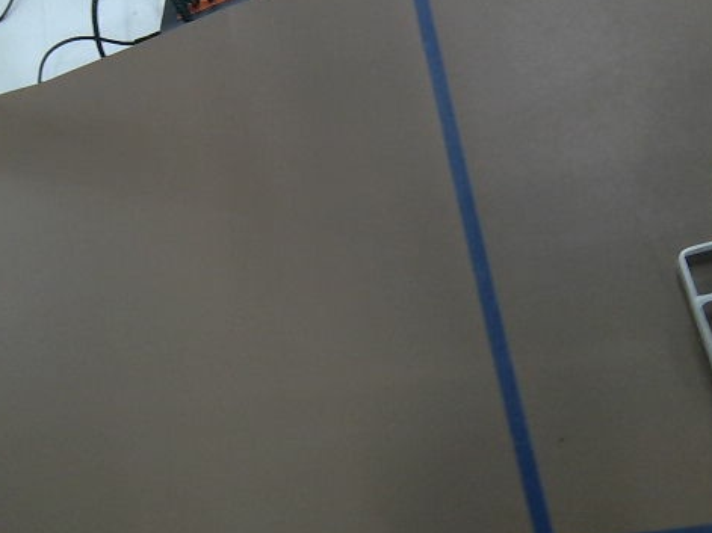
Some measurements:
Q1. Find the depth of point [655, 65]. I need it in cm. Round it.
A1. 41 centimeters

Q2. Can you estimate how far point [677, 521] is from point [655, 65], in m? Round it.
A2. 0.25 meters

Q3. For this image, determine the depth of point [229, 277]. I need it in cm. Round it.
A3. 47 centimeters

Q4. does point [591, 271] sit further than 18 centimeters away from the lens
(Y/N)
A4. Y

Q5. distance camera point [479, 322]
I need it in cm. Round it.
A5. 41 centimeters

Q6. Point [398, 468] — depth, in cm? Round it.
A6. 41 centimeters

